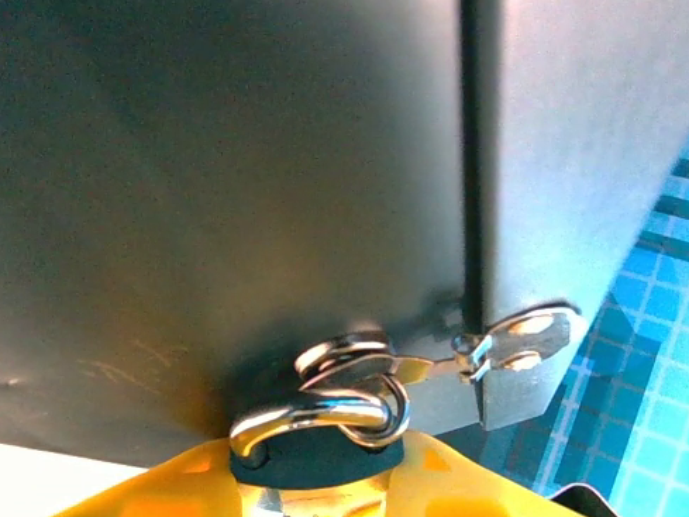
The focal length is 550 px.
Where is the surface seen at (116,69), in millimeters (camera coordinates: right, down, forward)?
(-13, -11, 30)

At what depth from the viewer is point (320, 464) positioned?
7.6cm

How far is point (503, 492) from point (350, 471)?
0.02m

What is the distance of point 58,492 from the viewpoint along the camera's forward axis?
8.60 inches

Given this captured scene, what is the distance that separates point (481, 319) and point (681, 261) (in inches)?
24.57

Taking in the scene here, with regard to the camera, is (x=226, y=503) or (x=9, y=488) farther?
(x=9, y=488)

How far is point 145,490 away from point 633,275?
631 millimetres

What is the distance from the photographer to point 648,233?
608 mm

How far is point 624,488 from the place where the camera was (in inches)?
22.29

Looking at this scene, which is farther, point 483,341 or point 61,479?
point 61,479

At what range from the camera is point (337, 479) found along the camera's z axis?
7.5 centimetres

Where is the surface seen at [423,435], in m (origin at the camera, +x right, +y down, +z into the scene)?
(0.012, 0.028, 0.086)

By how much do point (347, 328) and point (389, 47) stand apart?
0.119 feet

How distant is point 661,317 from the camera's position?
59.0 cm

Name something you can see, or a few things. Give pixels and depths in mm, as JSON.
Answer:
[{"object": "silvery shackle", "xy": [321, 419], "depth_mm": 68}, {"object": "dark box", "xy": [166, 172], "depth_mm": 38}, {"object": "padlock", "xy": [305, 457], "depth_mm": 77}]

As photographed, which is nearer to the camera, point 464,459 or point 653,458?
point 464,459

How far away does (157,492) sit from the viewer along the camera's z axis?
6.9 cm

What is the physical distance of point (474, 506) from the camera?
6.9 centimetres
